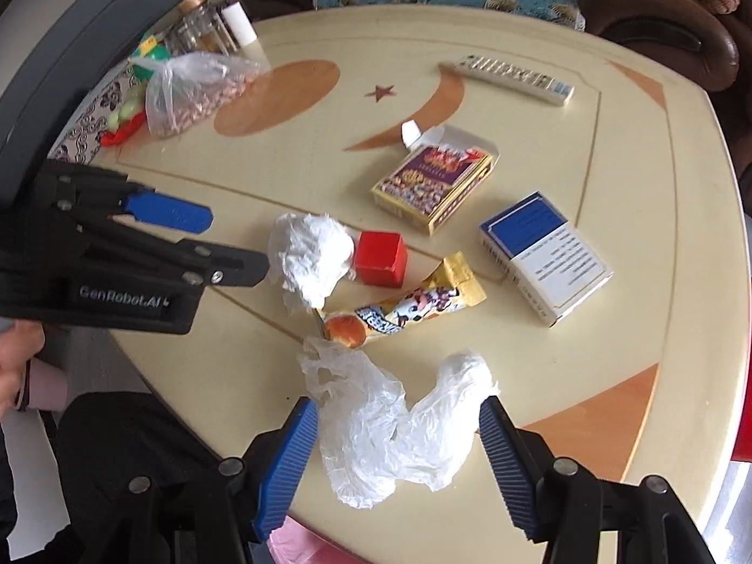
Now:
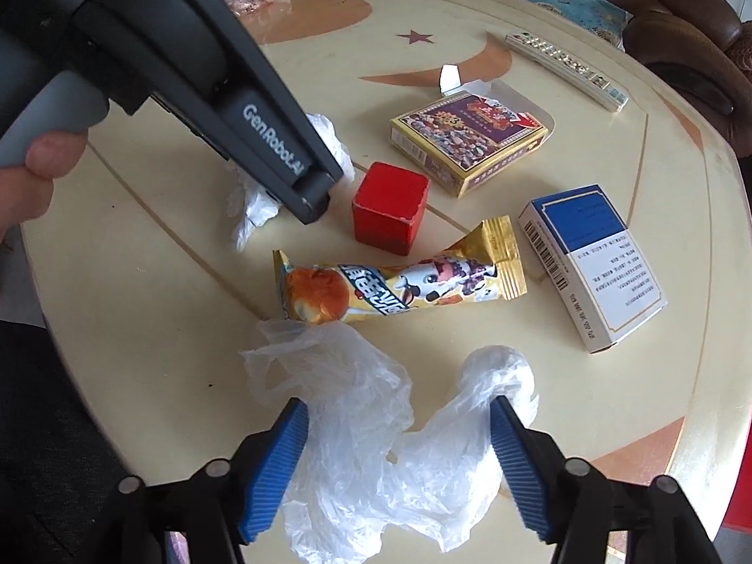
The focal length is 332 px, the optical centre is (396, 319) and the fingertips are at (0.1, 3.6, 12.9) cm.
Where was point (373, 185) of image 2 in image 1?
[363, 249]
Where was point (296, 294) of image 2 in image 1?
[333, 334]
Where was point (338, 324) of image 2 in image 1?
[357, 349]
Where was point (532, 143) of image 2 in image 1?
[482, 172]
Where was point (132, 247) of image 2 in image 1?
[211, 320]
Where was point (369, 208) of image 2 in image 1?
[363, 266]
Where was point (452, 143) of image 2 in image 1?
[416, 197]
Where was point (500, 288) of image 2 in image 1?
[465, 300]
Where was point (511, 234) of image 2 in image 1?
[464, 263]
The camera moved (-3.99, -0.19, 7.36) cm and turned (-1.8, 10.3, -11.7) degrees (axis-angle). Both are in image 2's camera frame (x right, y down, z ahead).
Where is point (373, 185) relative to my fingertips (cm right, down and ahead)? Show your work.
Same point in image 1: (363, 249)
Lens distortion: small
Corrected for the turn = (363, 249) rotated by (1.8, -10.3, 11.7) degrees = (318, 224)
Parallax in x = 318 − 373 = -55 px
Pixels from centre = 318 − 396 = -78 px
Depth = (focal length × move right − pixels from centre × move ahead) / parallax = (332 × (-3.99) − (-78) × 7.36) / (-55) = (-1324.68 − (-574.08)) / (-55) = -750.6 / (-55) = 13.6 cm
Right of the camera ≈ -1.0 cm
Down from the camera ≈ -5.8 cm
From the fingertips = (right, down, depth) − fingertips = (-1.0, -5.8, 13.6) − (0.1, 3.6, 12.9) = (-1.1, -9.4, 0.7) cm
Between the fingers? no
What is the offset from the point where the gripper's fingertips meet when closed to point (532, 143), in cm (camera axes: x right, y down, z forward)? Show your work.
Same point in image 1: (482, 172)
Lens distortion: too large to triangulate
Estimated depth ≈ 18.2 cm
Right of the camera ≈ 8.9 cm
Down from the camera ≈ -11.5 cm
From the fingertips = (right, down, depth) − fingertips = (8.9, -11.5, 18.2) − (0.1, 3.6, 12.9) = (8.8, -15.1, 5.3) cm
Between the fingers? no
